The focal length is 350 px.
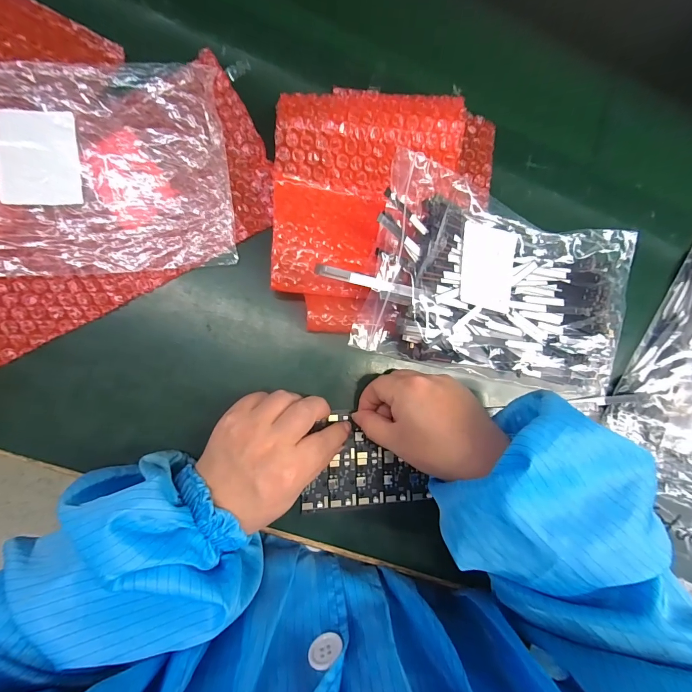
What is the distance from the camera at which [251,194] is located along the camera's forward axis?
283mm

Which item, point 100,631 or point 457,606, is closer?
point 100,631

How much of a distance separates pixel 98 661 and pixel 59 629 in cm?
2.6

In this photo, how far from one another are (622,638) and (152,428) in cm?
31.3

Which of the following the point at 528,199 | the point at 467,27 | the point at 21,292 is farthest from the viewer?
the point at 467,27

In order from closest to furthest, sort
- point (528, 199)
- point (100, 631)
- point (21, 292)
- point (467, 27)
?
point (100, 631), point (21, 292), point (528, 199), point (467, 27)

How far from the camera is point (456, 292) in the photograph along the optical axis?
281mm

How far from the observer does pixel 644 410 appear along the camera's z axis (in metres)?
0.31

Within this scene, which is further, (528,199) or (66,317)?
(528,199)

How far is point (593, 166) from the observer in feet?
1.08

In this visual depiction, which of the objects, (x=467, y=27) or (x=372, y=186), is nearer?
(x=372, y=186)

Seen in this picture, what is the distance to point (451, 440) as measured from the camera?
21.7cm

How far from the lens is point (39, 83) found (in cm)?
25.4

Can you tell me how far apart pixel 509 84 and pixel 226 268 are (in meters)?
0.33

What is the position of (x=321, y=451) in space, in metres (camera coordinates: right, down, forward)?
(-0.018, 0.074, 0.247)

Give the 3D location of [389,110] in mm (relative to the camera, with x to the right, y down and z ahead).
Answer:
(33, -178, 264)

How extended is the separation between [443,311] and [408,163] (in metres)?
0.12

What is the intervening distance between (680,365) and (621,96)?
27.6cm

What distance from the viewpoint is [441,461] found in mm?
218

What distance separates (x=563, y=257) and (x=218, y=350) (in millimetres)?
307

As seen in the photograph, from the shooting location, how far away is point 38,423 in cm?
25.4

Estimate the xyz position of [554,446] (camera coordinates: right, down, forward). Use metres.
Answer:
(0.108, 0.052, 0.181)

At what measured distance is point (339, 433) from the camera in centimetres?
26.5
